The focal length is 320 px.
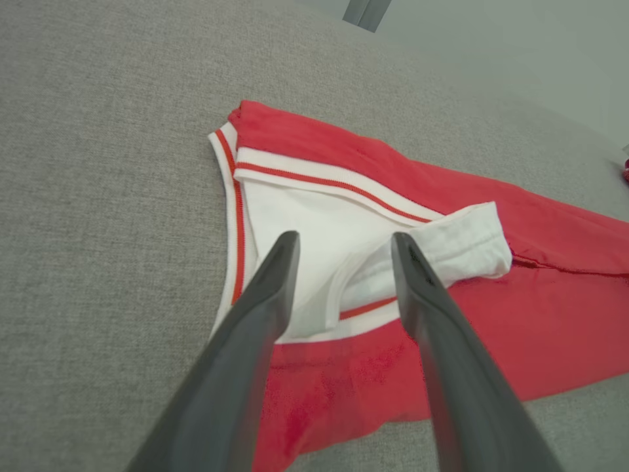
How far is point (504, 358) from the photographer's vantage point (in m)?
0.18

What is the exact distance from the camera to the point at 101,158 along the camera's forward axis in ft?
0.51

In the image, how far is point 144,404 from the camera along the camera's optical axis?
122 millimetres

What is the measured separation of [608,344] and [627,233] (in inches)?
6.02

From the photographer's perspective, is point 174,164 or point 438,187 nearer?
point 174,164

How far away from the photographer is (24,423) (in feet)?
0.35

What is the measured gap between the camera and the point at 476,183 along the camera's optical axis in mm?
238

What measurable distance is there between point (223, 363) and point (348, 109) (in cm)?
21.8

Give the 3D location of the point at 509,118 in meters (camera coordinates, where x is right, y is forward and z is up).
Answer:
(0.231, 0.354, 0.140)

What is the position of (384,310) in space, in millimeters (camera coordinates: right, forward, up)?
(37, 166, -39)

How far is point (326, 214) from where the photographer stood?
17.7 centimetres

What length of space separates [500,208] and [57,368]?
0.27m

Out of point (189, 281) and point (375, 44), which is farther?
point (375, 44)

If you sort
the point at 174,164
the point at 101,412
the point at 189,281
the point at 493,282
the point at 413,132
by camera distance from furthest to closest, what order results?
the point at 413,132
the point at 493,282
the point at 174,164
the point at 189,281
the point at 101,412

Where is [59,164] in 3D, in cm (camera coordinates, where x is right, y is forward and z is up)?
(-11.6, 14.7, 3.2)

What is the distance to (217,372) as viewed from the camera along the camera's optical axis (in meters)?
0.06

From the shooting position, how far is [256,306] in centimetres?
7.8

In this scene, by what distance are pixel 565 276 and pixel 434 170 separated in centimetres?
13.5

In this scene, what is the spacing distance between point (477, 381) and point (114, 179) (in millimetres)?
164

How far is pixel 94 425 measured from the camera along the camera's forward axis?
11.4cm

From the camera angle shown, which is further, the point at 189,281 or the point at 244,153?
the point at 244,153

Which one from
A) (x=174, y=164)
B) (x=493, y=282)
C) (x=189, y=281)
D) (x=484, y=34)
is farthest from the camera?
(x=484, y=34)

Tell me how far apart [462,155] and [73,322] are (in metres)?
0.28
